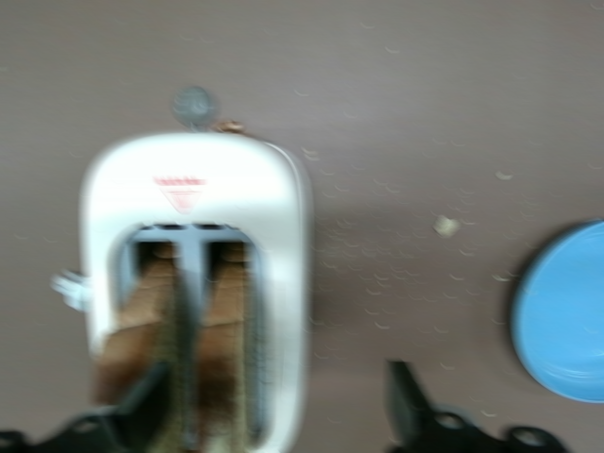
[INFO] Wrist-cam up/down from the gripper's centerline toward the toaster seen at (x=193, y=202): Up.
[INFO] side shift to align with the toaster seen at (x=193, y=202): Left 5.1 centimetres.
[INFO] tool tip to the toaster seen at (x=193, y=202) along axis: 4.3 centimetres.
